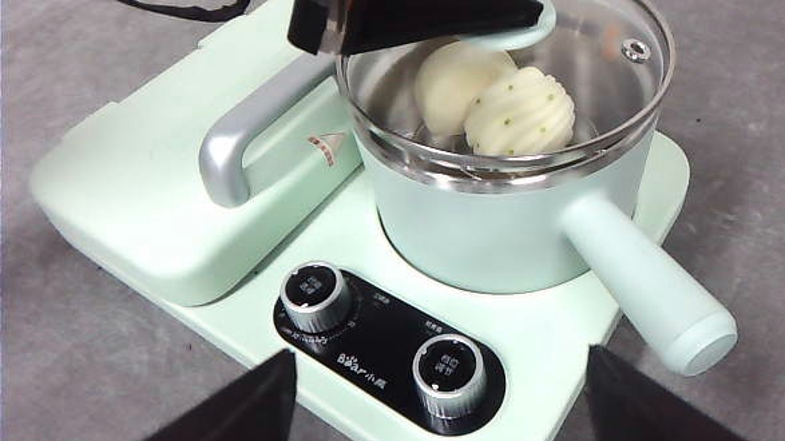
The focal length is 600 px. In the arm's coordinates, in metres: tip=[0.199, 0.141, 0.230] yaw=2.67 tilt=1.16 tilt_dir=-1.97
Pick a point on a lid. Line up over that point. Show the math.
Lid: pixel (609, 36)
Where the gripper would land: below the picture
Error right in the picture ≈ 0.080 m
Error up in the picture ≈ 0.230 m
Picture right, in the arm's axes = (cos(yaw), sin(yaw)) = (cos(2.67), sin(2.67)) = (-0.891, 0.454)
Picture up, in the arm's axes = (-sin(yaw), cos(yaw)) = (-0.454, -0.891)
Move = error right * picture right + error up * picture up = 0.080 * (-0.891, 0.454) + 0.230 * (-0.454, -0.891) = (-0.176, -0.169) m
Goal = tip + move = (0.199, 0.141) + (-0.176, -0.169) = (0.023, -0.028) m
Length of the move = sqrt((-0.176)^2 + (-0.169)^2) = 0.244 m
Already lined up (within 0.02 m)? 0.244 >= 0.02, so no
